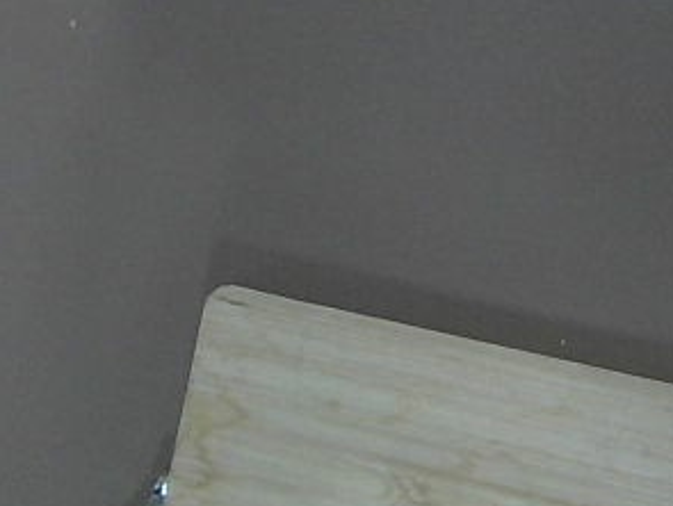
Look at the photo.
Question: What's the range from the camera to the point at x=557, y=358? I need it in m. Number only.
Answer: 0.313

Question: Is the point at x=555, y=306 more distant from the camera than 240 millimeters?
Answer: Yes

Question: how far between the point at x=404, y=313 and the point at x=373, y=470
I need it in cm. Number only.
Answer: 4.8

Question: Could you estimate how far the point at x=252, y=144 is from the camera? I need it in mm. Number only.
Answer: 332

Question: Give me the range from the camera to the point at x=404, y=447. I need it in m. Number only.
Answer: 0.322

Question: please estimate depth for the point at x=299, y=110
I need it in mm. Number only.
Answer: 328

